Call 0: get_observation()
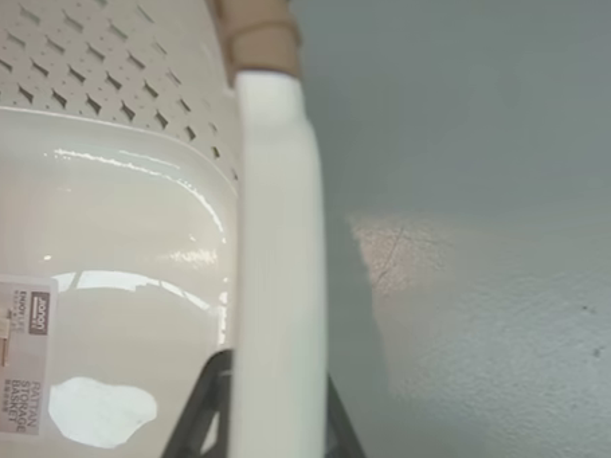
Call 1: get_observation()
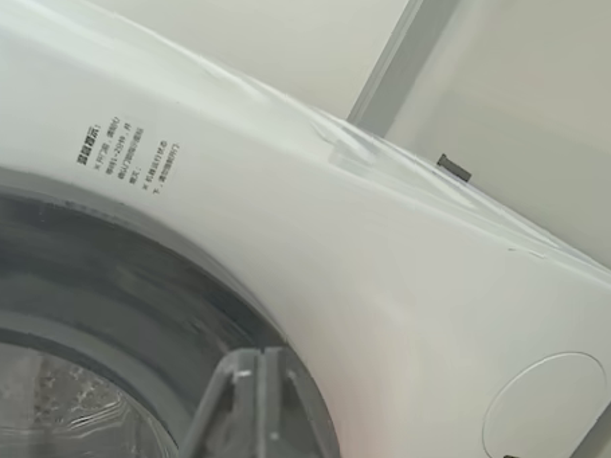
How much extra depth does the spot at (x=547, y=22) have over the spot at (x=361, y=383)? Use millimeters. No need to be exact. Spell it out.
Four hundred thirty millimetres

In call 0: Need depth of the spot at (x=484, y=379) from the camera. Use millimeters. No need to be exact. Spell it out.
Two hundred sixteen millimetres

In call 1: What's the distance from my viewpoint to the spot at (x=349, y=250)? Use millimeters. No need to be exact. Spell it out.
Four hundred thirteen millimetres

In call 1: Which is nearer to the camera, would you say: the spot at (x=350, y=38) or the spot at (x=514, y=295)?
The spot at (x=514, y=295)

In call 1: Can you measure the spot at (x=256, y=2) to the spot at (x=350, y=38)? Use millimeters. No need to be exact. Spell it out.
One hundred forty-five millimetres

